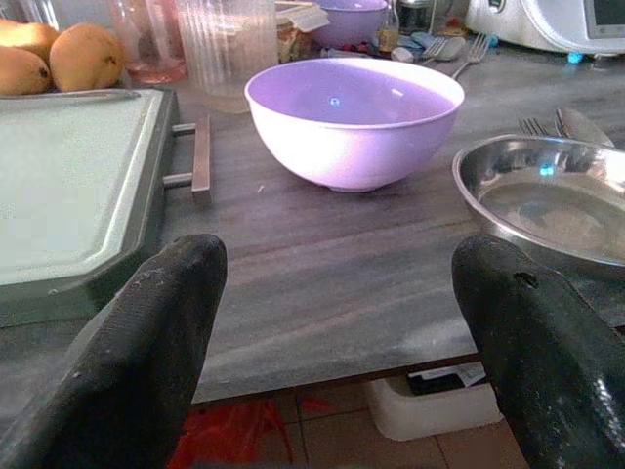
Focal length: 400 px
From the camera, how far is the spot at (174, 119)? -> Its depth is about 36.3 centimeters.
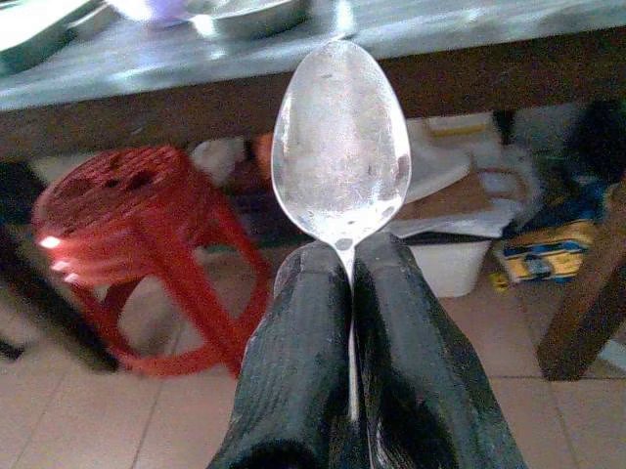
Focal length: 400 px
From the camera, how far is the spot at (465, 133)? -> Its depth is about 91.2 centimeters.
